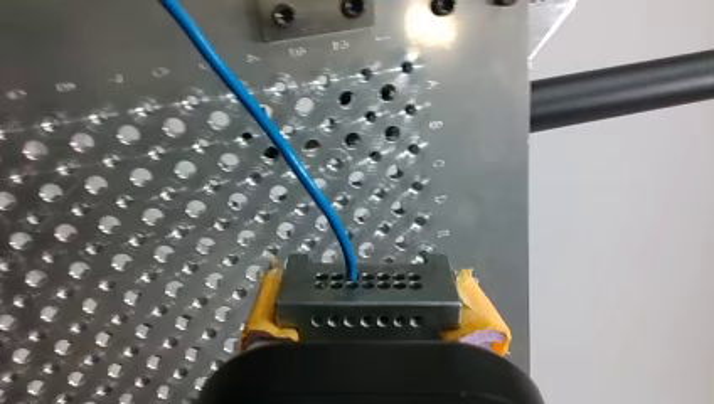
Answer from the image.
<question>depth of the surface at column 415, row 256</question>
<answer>Around 27.7 cm</answer>
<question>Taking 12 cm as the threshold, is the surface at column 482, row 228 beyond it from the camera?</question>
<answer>Yep</answer>
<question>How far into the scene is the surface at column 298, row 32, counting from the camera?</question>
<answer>Around 22.1 cm</answer>
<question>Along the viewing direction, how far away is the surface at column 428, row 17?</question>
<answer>Around 23.4 cm</answer>
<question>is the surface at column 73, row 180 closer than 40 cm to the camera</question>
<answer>Yep</answer>
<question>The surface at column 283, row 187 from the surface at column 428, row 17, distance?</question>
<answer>Around 10.5 cm</answer>
